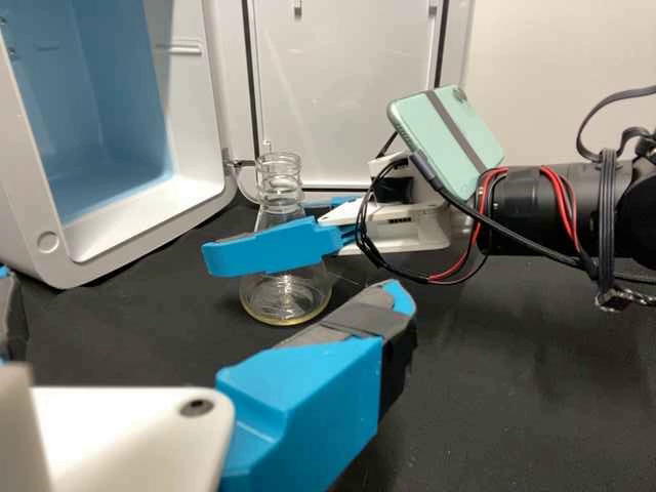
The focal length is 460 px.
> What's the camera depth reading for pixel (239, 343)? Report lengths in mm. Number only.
350
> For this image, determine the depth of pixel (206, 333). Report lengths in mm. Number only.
361
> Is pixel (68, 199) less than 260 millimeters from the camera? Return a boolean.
False
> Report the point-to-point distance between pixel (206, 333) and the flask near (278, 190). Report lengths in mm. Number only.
127
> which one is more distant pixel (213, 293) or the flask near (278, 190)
pixel (213, 293)
